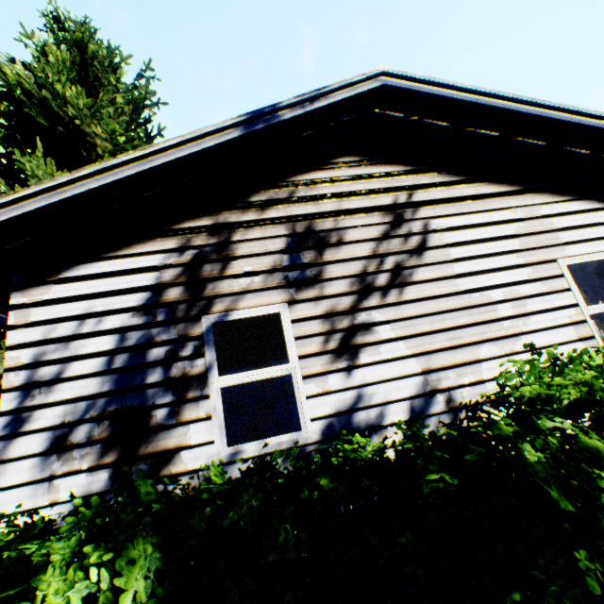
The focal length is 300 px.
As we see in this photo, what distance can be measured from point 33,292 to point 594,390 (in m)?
5.34

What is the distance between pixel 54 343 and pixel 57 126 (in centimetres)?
1125

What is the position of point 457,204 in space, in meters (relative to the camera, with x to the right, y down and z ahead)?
(2.34, -1.47, 4.55)

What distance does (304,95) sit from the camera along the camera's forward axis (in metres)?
4.12

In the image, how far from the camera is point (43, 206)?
3.33 metres

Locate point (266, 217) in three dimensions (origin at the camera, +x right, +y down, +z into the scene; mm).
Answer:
(-486, -1160, 4148)

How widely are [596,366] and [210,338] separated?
3.41 metres

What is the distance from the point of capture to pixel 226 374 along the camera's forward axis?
13016 mm

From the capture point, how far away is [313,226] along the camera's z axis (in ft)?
13.7

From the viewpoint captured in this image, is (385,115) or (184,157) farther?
(385,115)

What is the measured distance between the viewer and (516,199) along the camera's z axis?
469 centimetres

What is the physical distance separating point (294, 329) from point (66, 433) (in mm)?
2605

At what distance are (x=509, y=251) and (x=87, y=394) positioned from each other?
5.68 meters

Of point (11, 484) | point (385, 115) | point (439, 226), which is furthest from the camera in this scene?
point (385, 115)

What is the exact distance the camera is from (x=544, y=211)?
4668 mm

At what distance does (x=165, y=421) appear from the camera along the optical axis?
322 centimetres

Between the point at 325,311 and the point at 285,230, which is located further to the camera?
the point at 285,230

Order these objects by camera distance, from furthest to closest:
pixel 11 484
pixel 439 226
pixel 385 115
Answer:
1. pixel 385 115
2. pixel 439 226
3. pixel 11 484

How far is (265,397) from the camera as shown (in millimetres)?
12867

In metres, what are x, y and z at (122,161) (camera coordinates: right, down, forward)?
(-2.09, -1.63, 3.51)

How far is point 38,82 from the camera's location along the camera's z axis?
1031cm

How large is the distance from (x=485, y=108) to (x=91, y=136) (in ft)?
41.0

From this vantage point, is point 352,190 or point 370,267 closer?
point 370,267
